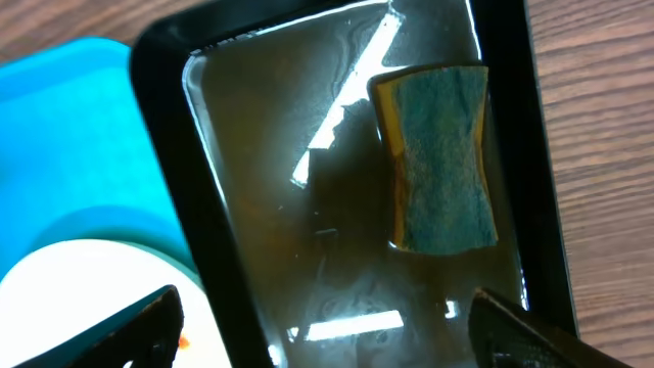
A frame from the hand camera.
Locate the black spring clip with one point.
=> This photo doesn't show any black spring clip.
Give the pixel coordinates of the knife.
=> This photo doesn't show any knife.
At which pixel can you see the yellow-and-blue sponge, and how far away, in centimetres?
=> (439, 158), 17 cm
